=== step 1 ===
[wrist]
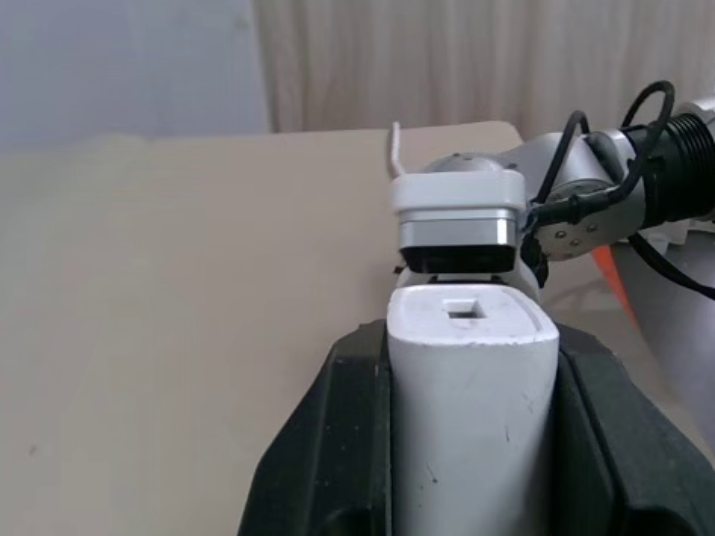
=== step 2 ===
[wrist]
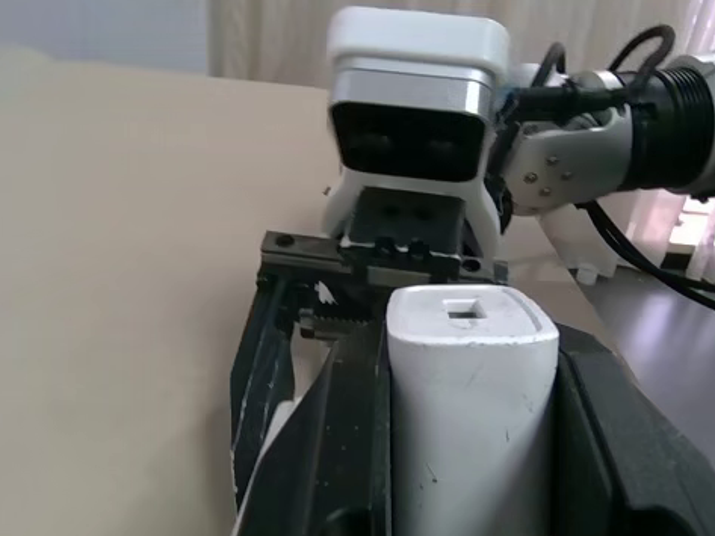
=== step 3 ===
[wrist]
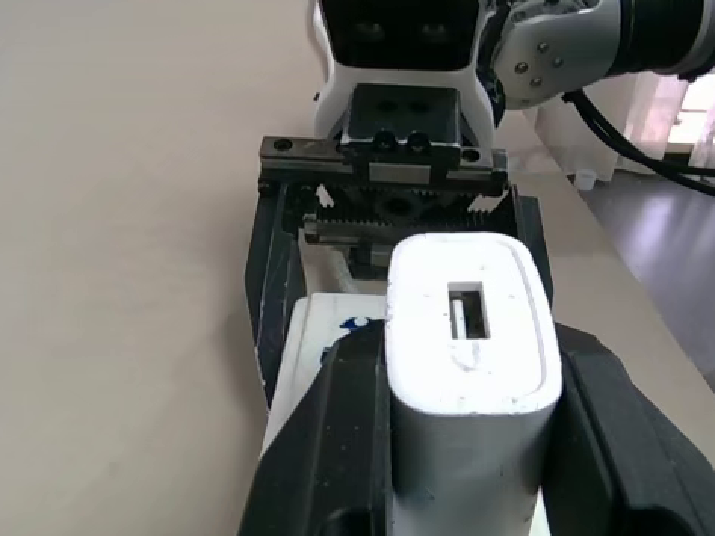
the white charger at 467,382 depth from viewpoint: 7.2 cm
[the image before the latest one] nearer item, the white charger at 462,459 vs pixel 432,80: The white charger at 462,459
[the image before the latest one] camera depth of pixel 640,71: 26.4 cm
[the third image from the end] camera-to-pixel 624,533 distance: 5.6 cm
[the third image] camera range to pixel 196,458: 15.6 cm
